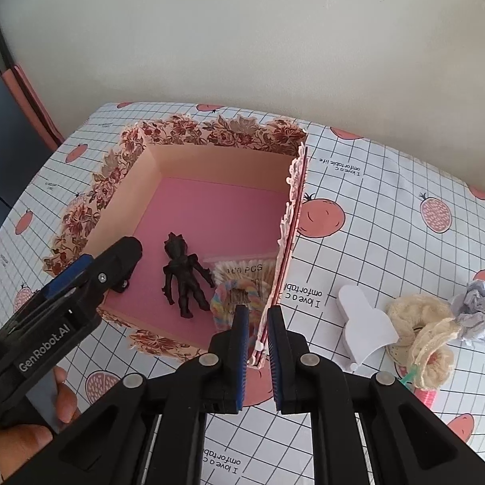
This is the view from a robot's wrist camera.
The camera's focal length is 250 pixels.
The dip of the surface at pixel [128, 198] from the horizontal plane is 90°.
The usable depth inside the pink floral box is 11 centimeters.
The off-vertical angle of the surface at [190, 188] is 89°.
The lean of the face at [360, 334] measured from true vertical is 83°.
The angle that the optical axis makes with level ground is 61°.
